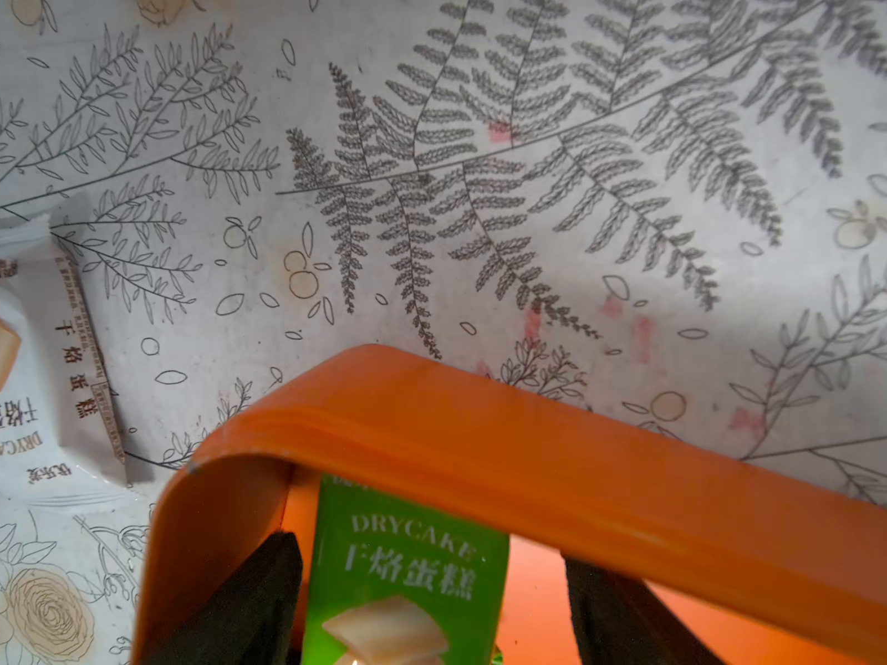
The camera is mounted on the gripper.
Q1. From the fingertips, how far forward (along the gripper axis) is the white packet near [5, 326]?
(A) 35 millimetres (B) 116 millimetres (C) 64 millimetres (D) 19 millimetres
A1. A

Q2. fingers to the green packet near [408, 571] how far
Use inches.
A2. 0.7 inches.

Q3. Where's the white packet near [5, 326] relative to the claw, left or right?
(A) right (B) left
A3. B

